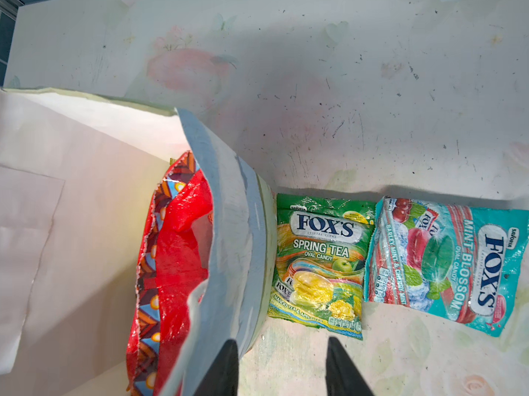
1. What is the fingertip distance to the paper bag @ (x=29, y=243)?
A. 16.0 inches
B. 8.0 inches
B.
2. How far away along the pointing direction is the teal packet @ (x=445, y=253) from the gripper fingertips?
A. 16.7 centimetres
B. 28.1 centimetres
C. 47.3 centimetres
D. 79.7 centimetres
A.
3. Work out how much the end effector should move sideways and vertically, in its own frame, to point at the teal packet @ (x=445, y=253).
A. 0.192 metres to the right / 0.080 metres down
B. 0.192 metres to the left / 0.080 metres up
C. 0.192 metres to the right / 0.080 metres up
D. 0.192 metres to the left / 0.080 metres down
A.
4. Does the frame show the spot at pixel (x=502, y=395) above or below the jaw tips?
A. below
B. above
A.
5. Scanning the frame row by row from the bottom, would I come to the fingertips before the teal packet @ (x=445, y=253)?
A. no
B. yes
B.
